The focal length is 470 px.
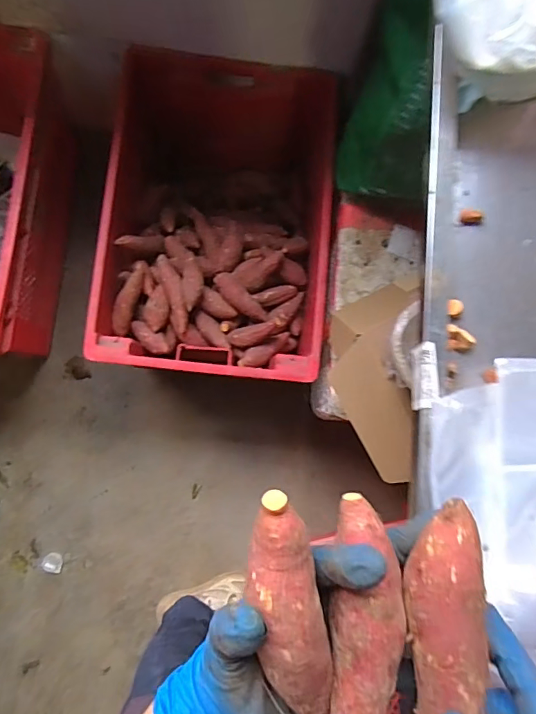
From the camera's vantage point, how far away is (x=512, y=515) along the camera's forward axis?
1.130ft

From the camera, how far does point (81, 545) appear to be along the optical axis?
106.4 centimetres

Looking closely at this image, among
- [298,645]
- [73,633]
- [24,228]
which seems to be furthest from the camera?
[73,633]

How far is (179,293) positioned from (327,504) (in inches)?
24.37

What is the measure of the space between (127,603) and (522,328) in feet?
3.389

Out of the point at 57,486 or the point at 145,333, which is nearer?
the point at 145,333

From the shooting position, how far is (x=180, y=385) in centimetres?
111.4

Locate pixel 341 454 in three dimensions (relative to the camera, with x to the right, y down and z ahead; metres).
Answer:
(0.179, 0.235, 1.141)

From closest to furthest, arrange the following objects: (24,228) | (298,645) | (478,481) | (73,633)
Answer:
(298,645), (478,481), (24,228), (73,633)

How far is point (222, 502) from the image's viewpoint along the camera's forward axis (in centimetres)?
113.1

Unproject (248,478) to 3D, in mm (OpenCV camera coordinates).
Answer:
(-48, 296, 1148)

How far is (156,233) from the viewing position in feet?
3.320

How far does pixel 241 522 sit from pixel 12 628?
0.536 meters

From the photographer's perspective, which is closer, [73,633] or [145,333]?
[145,333]

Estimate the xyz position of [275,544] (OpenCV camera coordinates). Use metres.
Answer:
(0.004, 0.089, 0.224)

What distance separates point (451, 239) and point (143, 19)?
817 mm

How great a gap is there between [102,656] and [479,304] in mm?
1092

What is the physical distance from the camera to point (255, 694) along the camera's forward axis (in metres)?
0.253

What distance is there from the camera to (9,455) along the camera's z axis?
1075 millimetres

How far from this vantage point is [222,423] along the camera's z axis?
1136mm

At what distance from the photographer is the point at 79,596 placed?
1.047 meters

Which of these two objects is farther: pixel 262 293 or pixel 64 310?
pixel 64 310

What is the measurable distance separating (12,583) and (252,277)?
33.60 inches
